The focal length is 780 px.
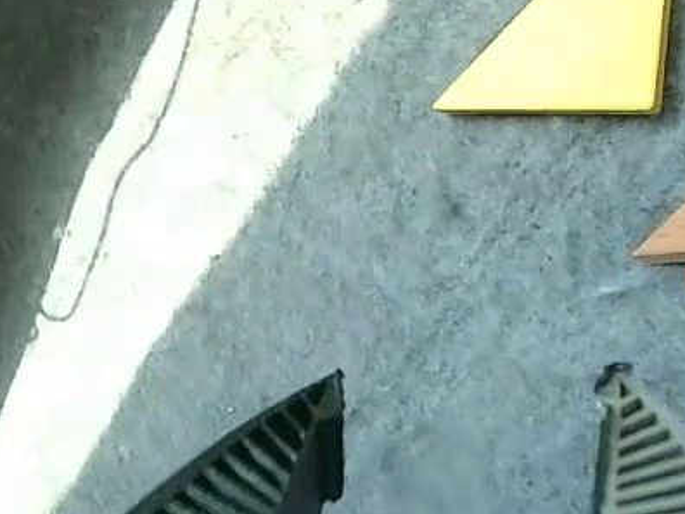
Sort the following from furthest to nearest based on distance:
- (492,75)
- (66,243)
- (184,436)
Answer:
1. (66,243)
2. (184,436)
3. (492,75)

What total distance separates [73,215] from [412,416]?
18.9 centimetres

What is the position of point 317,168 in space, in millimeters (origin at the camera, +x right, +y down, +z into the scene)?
(-9, -32, 281)

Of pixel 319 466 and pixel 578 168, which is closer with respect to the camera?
pixel 319 466

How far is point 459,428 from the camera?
25.1 centimetres

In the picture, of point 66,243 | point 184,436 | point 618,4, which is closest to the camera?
point 618,4

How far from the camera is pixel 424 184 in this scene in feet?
0.840

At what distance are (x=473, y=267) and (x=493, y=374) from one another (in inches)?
1.35

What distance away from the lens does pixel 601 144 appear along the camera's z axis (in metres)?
0.222

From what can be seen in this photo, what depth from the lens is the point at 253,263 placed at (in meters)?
0.300

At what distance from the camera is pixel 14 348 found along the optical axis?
391mm

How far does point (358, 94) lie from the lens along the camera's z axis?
26.9 centimetres

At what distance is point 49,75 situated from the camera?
36.6cm

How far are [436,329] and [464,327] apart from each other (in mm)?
10

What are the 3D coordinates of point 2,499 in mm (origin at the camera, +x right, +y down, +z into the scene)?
(-170, 121, 404)

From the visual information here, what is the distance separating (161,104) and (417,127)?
0.121m

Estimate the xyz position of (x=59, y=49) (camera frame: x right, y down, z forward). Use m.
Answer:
(-0.127, -0.093, 0.360)

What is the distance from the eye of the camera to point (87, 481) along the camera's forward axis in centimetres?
36.4

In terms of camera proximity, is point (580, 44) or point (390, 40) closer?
point (580, 44)

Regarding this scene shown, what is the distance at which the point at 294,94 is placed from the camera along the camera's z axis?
28.5cm

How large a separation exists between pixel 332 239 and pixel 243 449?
176 mm

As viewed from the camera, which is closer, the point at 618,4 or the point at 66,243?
the point at 618,4

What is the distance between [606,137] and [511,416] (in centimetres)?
8.9
